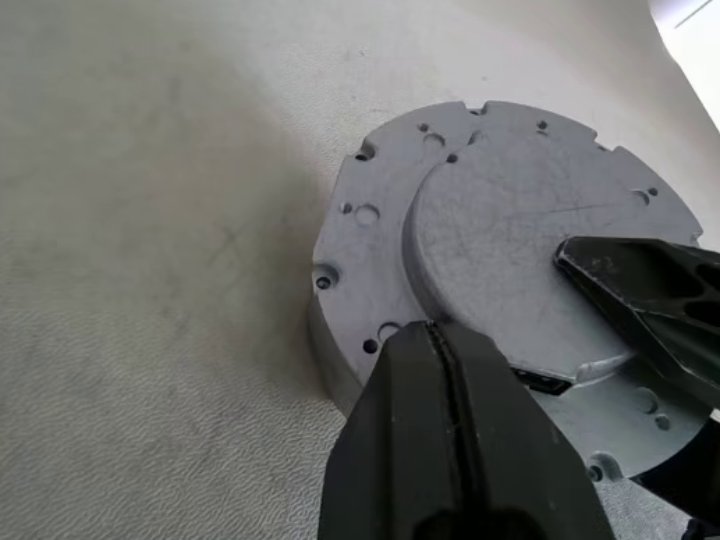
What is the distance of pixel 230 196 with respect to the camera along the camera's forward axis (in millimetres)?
135

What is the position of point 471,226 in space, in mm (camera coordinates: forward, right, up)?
(117, 24, 9)

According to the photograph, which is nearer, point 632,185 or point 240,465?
point 240,465

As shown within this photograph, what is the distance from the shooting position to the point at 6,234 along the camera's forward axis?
0.103m

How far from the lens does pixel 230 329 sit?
0.118m

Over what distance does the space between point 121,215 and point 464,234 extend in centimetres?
7.4

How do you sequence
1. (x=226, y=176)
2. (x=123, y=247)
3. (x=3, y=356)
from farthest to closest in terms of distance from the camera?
1. (x=226, y=176)
2. (x=123, y=247)
3. (x=3, y=356)

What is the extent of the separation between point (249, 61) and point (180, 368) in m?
0.102

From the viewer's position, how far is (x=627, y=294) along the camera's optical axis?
10.6cm

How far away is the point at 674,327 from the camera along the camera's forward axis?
0.101 m

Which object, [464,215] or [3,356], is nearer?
[3,356]

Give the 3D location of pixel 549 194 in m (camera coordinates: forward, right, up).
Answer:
(0.127, 0.044, 0.018)

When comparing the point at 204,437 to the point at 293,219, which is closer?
the point at 204,437

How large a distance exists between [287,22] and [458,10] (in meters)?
0.139

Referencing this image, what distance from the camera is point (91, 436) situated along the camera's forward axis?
94 mm

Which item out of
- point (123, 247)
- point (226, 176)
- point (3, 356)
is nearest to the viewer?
point (3, 356)

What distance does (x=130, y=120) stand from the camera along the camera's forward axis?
13.4cm

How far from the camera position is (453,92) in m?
0.241

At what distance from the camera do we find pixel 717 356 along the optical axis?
0.098 metres

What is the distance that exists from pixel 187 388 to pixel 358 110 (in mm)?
118

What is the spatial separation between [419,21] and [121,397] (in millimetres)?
221

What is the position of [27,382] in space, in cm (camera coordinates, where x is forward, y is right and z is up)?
(9.3, -5.6, -1.9)

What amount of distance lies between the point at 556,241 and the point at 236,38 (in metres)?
0.116
